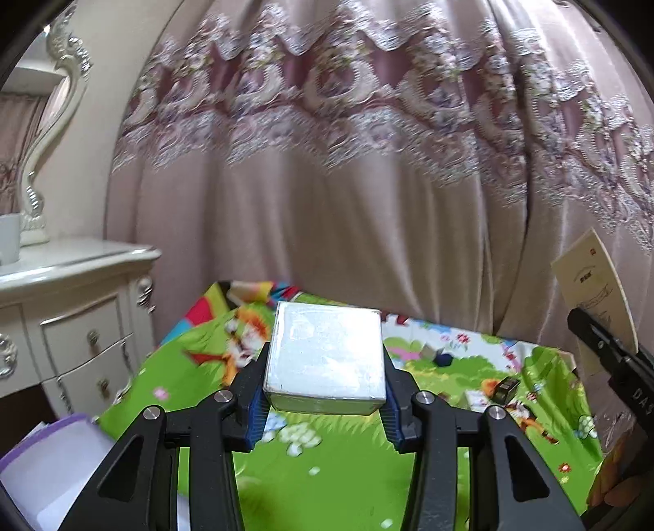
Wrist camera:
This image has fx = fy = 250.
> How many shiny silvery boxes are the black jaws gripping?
The jaws are gripping one box.
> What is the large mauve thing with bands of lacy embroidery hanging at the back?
A curtain
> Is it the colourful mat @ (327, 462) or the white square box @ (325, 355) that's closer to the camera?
the white square box
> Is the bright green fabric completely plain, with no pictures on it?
No, it has pictures.
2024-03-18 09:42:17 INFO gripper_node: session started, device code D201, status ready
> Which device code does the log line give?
D201
